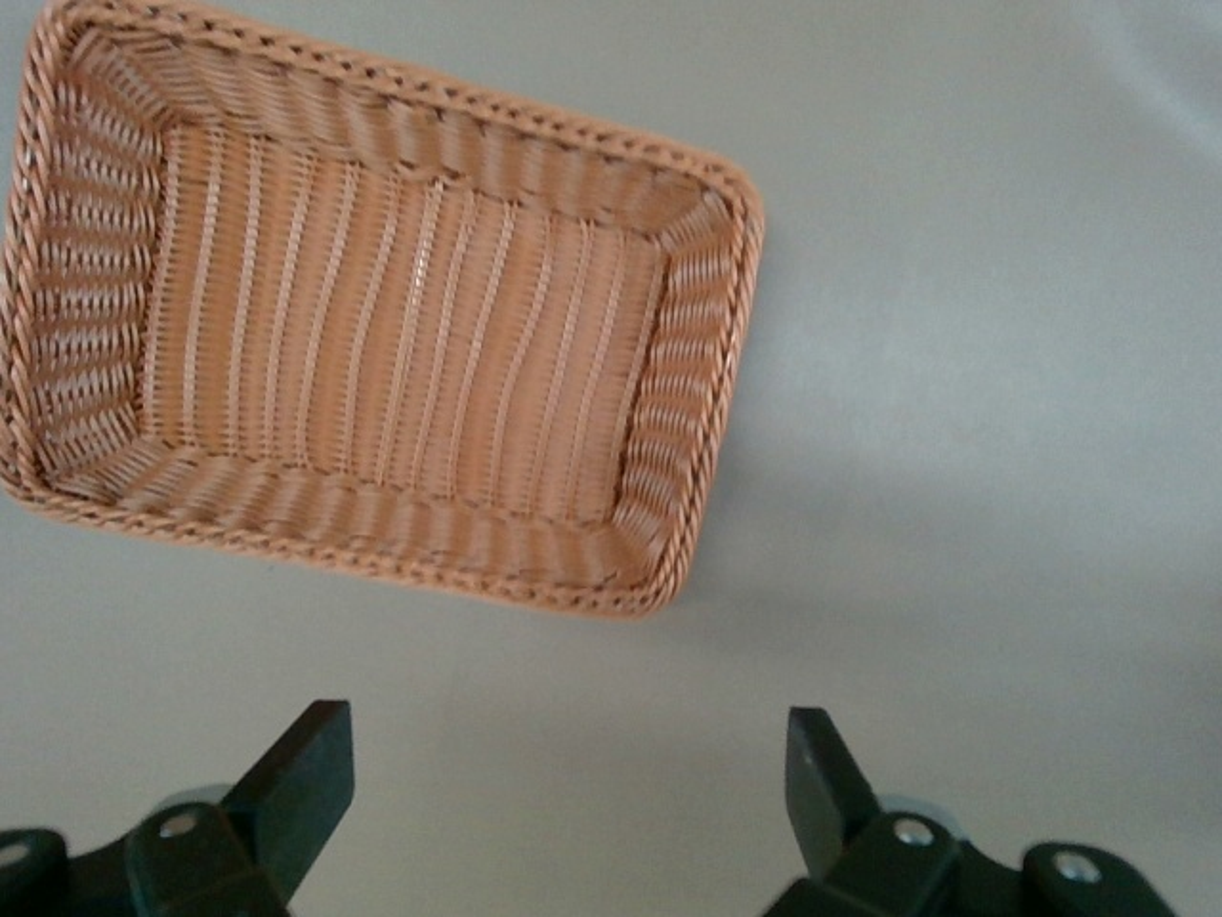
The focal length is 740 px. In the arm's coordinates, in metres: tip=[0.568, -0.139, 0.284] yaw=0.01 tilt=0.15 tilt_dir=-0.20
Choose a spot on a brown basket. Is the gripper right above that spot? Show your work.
Brown basket: at (346, 310)
Going straight down, the gripper lands at: (530, 518)
Error right in the image ≈ -0.097 m
Error up in the image ≈ 0.123 m
Image right, in the arm's axes = (cos(yaw), sin(yaw)) = (cos(0.01), sin(0.01)) = (1.000, 0.010)
Image up, in the arm's axes = (-sin(yaw), cos(yaw)) = (-0.010, 1.000)
Move = error right · image right + error up · image up = -0.097 · (1.000, 0.010) + 0.123 · (-0.010, 1.000) = (-0.098, 0.122) m
Goal = tip + move = (0.568, -0.139) + (-0.098, 0.122) = (0.470, -0.017) m
Distance to move = √((-0.098)² + 0.122²) = 0.156 m
Lined up (within 0.02 m)? 0.156 ≥ 0.02, so no
